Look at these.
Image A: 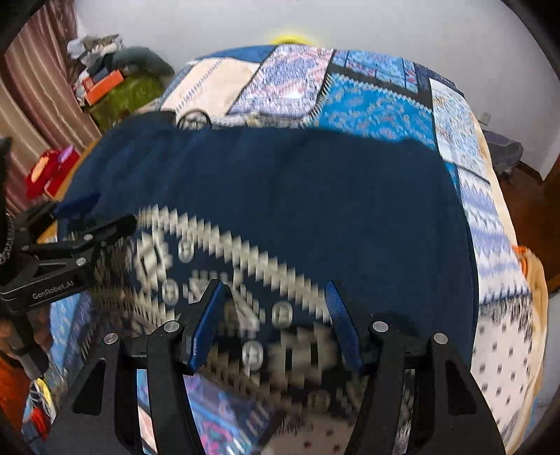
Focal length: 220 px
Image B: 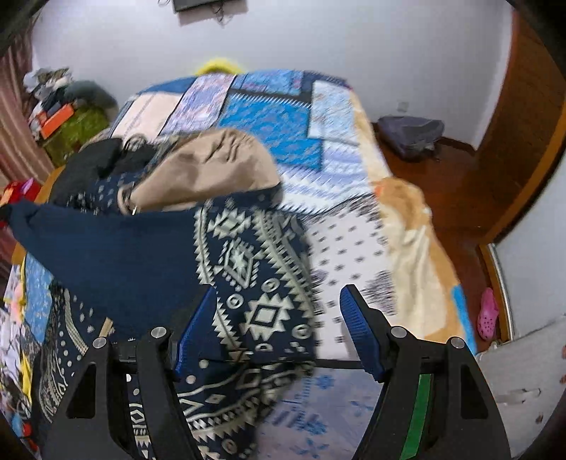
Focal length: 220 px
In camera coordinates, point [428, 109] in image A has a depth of 29.5 cm.
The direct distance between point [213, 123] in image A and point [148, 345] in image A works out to 37.9 cm.
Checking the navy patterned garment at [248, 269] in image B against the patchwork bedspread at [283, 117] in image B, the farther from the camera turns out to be the patchwork bedspread.
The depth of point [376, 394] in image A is 4.4 cm.
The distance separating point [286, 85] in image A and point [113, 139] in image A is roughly 35.4 cm.
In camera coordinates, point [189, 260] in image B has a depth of 20.1 cm.
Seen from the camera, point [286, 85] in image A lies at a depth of 35.8 cm.
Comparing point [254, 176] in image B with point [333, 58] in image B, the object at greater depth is point [333, 58] in image B.
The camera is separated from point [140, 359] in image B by 5.5 cm.
